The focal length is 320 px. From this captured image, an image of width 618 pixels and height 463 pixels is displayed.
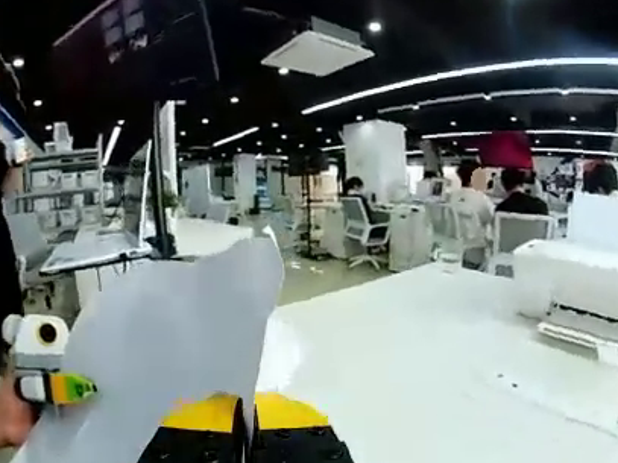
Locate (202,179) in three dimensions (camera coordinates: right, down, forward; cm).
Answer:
(-128.6, -64.9, 374.7)

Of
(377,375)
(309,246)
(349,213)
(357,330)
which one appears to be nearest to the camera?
(377,375)

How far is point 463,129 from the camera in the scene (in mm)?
5497

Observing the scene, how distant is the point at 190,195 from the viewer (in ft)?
12.42

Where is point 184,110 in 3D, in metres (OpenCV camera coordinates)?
(-1.850, -1.929, 4.454)

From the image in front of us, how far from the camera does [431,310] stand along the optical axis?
650 mm

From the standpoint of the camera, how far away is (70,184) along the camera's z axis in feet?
12.15

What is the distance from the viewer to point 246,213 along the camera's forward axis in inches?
190.18

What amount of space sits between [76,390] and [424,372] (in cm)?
43.1

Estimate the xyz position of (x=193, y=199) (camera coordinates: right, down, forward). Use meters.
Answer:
(-1.407, -0.406, 3.752)

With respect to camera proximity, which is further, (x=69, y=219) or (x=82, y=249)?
(x=69, y=219)

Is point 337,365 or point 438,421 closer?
point 438,421

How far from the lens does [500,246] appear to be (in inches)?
74.02

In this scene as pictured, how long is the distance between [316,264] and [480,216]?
7.561ft

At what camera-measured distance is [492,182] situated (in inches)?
96.99

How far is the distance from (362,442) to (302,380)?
0.472 ft

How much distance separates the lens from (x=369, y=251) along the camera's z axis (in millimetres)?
3853

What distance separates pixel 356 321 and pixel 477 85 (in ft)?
16.34

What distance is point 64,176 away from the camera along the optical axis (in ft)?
12.04

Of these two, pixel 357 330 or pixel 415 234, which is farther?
pixel 415 234

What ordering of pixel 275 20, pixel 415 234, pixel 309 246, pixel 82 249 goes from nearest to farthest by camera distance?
pixel 82 249
pixel 275 20
pixel 415 234
pixel 309 246

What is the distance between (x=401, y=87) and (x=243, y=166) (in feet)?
8.87

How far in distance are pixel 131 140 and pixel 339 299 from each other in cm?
484.4
